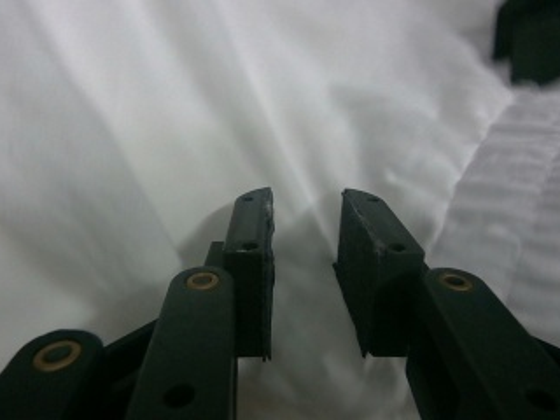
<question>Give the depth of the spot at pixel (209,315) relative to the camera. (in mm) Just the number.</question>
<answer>61</answer>
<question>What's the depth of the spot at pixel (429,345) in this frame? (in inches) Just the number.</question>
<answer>2.7</answer>
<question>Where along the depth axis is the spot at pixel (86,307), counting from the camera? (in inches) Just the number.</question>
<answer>4.8</answer>
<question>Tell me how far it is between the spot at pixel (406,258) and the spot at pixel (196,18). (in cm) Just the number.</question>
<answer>13.6</answer>
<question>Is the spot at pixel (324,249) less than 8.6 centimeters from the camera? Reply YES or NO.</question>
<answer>NO</answer>
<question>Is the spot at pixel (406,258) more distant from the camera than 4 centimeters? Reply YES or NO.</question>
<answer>YES</answer>
